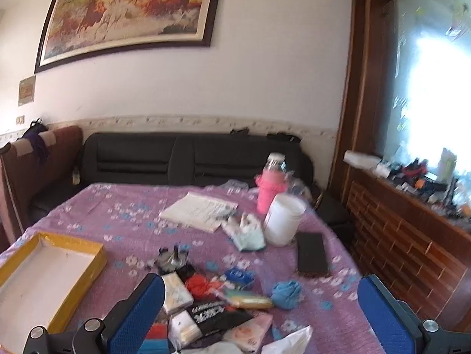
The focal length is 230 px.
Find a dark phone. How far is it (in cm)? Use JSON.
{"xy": [313, 253], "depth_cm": 53.9}
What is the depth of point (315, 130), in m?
1.899
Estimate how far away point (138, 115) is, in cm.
163.0
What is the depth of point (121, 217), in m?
0.603
